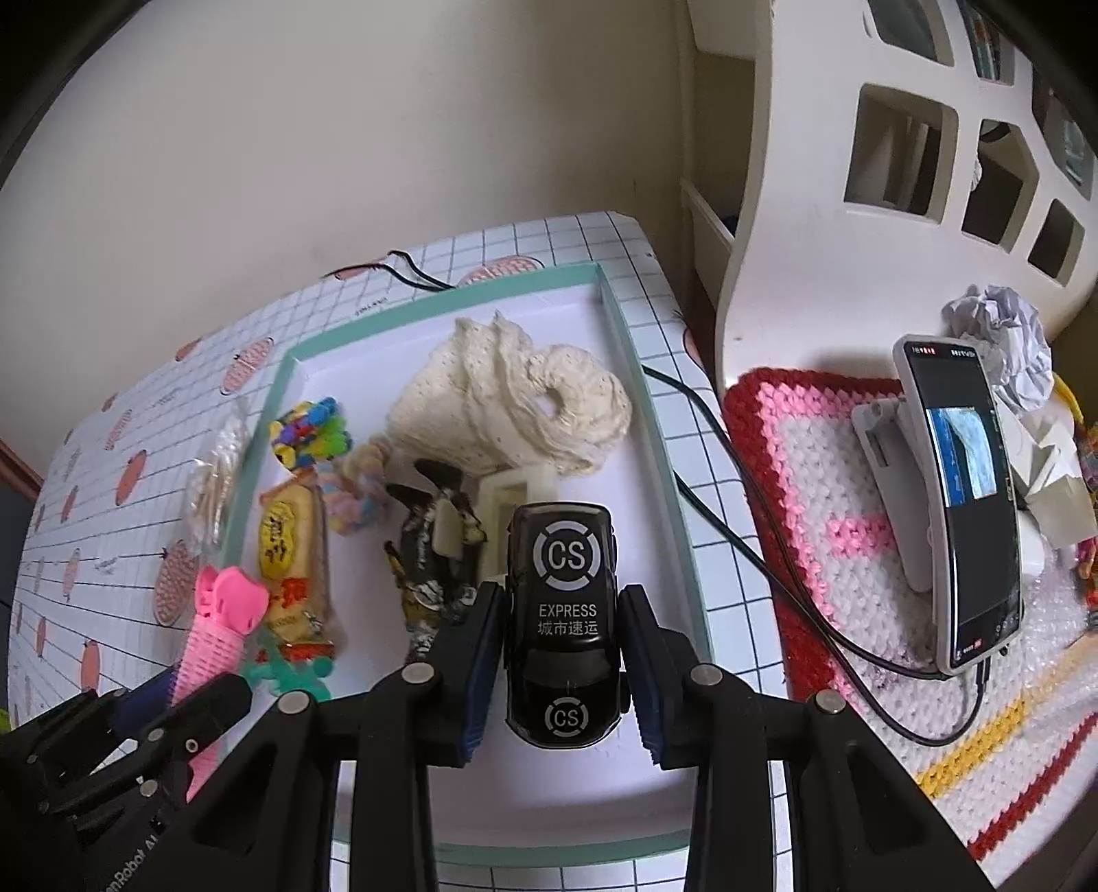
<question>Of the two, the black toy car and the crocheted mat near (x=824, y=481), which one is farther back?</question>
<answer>crocheted mat</answer>
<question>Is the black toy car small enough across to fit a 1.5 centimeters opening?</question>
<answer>no</answer>
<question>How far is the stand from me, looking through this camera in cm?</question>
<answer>17.7</answer>
